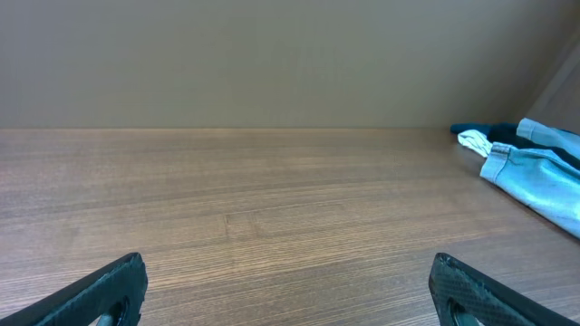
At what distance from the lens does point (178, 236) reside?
33.4 cm

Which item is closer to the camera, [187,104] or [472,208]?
[472,208]

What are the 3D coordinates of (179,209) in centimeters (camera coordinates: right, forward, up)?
(-14.1, 37.4, -5.8)

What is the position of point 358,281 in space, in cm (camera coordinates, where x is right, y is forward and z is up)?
(7.2, 31.4, -12.6)

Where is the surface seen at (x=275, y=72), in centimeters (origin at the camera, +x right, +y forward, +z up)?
(-2.9, 57.5, 17.8)

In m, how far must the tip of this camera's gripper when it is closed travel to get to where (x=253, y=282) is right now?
0.221

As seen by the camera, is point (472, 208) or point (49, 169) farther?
point (472, 208)

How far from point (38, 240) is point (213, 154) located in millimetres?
261

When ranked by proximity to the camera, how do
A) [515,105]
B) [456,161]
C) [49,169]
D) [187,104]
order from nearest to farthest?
1. [49,169]
2. [187,104]
3. [456,161]
4. [515,105]

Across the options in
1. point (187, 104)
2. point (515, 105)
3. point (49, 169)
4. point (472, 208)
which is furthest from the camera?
point (515, 105)

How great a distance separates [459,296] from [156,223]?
340 millimetres

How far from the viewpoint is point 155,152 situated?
486 mm

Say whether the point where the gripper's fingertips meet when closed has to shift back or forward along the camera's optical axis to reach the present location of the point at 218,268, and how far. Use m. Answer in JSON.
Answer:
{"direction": "forward", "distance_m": 0.209}

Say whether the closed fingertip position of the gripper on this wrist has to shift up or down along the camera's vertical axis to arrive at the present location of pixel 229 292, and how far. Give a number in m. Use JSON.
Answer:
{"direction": "down", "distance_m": 0.090}

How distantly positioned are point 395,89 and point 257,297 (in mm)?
574

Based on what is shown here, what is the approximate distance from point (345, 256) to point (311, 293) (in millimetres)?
70

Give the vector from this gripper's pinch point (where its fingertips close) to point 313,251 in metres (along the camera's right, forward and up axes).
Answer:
(0.027, 0.248, -0.068)

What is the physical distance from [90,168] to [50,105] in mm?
167

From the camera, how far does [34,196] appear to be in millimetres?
356

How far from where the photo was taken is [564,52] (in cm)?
78.2

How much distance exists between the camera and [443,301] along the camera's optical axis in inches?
3.44

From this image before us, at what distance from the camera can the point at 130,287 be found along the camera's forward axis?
86 millimetres

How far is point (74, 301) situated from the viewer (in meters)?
0.065

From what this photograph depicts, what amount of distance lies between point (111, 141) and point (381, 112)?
0.570 m

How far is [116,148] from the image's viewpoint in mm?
477

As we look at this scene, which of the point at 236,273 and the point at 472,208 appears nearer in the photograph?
the point at 236,273

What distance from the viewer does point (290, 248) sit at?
1.123 feet
